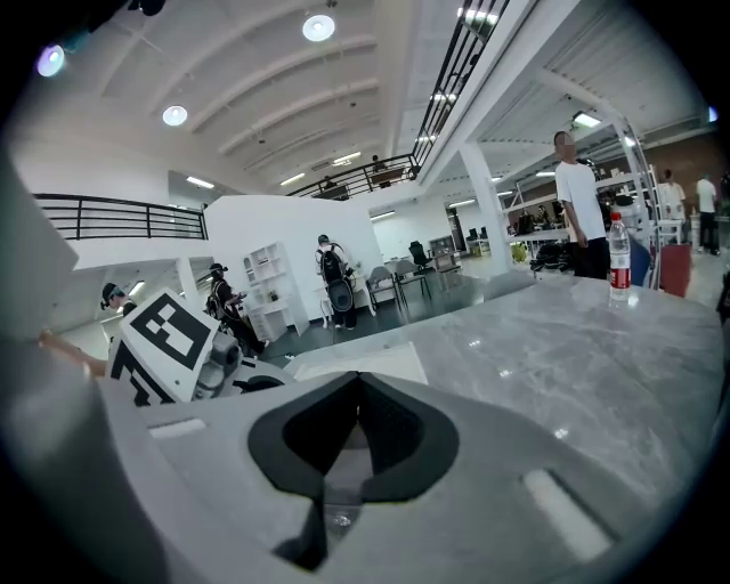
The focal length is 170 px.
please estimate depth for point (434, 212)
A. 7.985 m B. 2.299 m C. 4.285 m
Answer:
C
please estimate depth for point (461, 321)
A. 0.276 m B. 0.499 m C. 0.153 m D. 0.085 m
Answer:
B
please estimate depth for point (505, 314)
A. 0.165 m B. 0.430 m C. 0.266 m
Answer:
B
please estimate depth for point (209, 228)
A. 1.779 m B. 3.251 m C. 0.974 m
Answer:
B
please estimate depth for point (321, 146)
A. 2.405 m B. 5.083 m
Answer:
B
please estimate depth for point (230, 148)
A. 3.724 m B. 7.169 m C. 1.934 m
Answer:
A
